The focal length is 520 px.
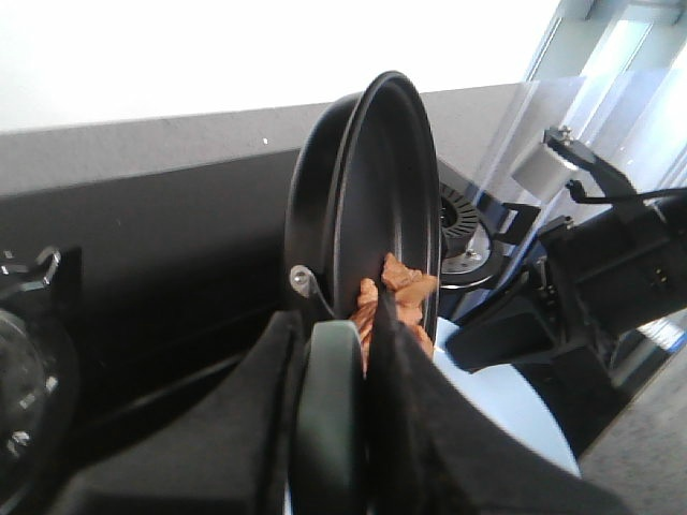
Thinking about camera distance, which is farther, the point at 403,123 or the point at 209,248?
the point at 209,248

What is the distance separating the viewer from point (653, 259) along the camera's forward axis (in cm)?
26.1

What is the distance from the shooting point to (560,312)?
10.75 inches

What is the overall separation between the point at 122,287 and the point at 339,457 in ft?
1.116

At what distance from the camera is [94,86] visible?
51.8cm

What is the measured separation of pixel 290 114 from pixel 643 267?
512mm

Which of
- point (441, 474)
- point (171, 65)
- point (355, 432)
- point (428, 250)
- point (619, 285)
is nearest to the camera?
point (441, 474)

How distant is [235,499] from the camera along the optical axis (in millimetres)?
52

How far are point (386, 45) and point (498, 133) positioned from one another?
22.0cm

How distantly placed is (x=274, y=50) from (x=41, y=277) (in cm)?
42.2

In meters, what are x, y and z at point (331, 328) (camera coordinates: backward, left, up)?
(-0.115, 0.003, -0.021)

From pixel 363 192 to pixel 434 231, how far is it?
0.247 ft

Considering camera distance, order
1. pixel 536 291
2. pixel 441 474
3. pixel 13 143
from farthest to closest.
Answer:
pixel 13 143
pixel 536 291
pixel 441 474

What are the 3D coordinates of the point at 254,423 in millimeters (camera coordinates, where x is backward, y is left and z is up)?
(-71, 12, -25)

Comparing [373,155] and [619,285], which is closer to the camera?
[619,285]

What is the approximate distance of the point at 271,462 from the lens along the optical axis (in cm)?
6.7

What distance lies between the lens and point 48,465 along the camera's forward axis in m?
0.283

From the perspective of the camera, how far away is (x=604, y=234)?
0.908 ft

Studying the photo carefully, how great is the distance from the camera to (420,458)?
0.071m

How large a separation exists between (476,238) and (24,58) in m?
0.448

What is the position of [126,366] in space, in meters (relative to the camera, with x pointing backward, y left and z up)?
(-0.342, 0.141, -0.086)

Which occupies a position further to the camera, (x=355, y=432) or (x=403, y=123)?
(x=403, y=123)

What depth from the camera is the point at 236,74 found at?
61.6 cm
